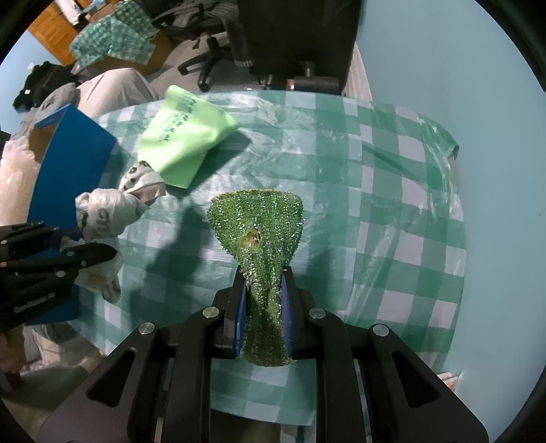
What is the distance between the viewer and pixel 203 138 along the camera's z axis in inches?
7.56

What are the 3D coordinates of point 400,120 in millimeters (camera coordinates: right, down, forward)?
(166, -123, 196)

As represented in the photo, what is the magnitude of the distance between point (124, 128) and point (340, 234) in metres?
0.34

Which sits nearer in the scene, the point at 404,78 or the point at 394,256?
the point at 394,256

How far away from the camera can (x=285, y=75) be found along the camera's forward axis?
0.92 metres

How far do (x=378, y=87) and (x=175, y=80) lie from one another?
55.50 inches

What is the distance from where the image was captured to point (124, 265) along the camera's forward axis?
0.21 m

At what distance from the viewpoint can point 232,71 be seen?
1.13m

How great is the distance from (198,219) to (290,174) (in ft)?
0.34

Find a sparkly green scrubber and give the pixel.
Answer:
(259, 232)

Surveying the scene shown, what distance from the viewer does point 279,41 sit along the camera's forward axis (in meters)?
0.68

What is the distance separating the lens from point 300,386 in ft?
0.52

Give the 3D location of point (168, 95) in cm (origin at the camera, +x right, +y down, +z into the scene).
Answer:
(-10.2, -13.3, 17.8)

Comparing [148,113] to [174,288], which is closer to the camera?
[174,288]

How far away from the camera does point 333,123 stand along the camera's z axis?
0.677ft

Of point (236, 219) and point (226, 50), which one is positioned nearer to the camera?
point (236, 219)

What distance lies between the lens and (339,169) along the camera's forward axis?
19.7 cm

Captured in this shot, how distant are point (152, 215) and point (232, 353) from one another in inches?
7.92
